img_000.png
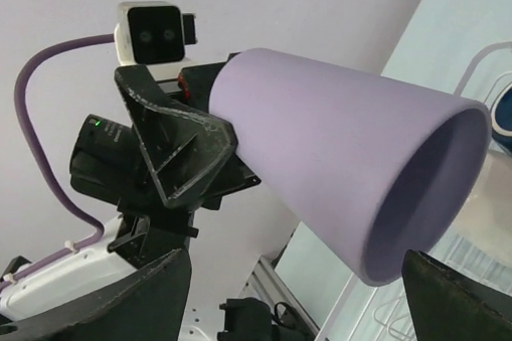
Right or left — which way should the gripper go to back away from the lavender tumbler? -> left
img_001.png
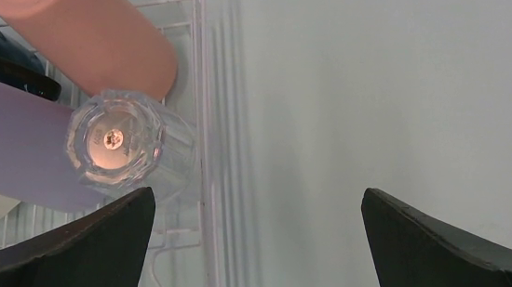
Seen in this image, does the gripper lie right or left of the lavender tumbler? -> right
